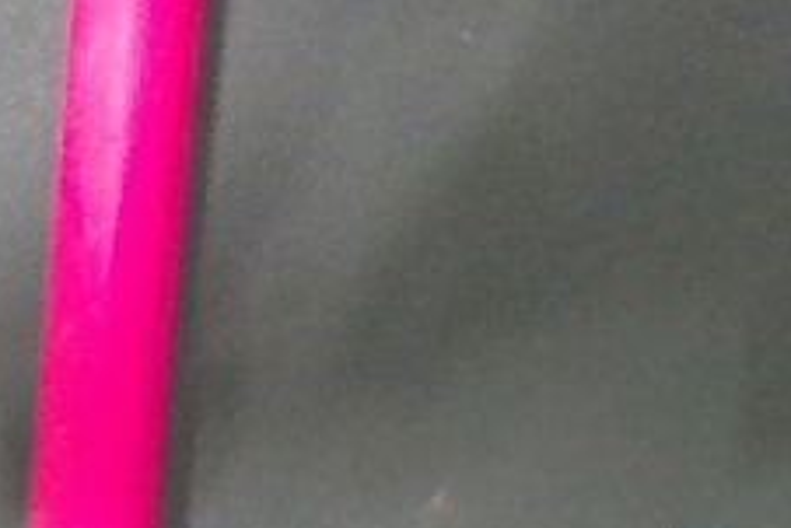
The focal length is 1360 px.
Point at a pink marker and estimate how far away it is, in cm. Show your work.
Pixel: (127, 239)
Opposite edges: (65, 77), (201, 89)
Size in pixels = √((201 − 65)² + (89 − 77)²) = 137 px
Physical size ≈ 1.6 cm
Depth = focal length × physical size ÷ size in pixels = 1360 × 1.6 ÷ 137 = 15.9 cm
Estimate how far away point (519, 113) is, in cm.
17.2
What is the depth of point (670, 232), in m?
0.176
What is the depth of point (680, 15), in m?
0.172
